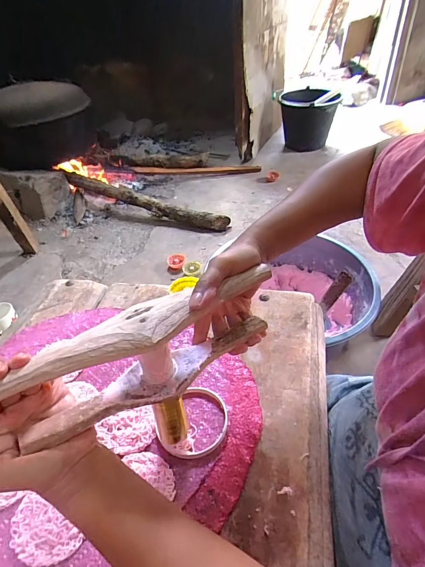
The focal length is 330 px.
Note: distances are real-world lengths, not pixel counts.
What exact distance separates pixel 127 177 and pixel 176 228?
1.797 feet

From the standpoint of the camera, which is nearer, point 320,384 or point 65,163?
point 320,384

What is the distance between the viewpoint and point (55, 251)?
131.7 centimetres

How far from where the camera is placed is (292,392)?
0.443 meters

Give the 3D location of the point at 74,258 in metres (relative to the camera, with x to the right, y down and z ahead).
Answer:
(-0.529, -0.097, 1.276)

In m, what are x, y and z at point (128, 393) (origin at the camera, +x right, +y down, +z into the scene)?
(-0.082, 0.108, 0.325)

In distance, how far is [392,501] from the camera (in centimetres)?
26.2

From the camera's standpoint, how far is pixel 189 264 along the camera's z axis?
113.7 centimetres

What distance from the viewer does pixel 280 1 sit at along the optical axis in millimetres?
1570

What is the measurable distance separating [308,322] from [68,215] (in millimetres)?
1305

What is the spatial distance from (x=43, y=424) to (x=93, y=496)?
0.077 meters

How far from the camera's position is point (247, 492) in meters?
0.358

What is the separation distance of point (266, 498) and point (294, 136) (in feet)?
5.528

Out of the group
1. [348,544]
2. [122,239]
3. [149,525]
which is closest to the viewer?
[149,525]

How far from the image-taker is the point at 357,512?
1.134ft

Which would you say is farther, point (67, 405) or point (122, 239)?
point (122, 239)

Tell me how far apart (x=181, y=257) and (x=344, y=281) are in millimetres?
642

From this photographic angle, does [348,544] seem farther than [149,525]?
Yes

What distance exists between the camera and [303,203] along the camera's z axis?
16.19 inches

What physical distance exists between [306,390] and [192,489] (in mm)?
187

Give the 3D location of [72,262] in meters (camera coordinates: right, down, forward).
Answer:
(-0.527, -0.080, 1.251)

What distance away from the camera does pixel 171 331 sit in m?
0.302

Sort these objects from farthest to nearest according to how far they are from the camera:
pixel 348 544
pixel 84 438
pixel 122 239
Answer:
pixel 122 239 → pixel 348 544 → pixel 84 438
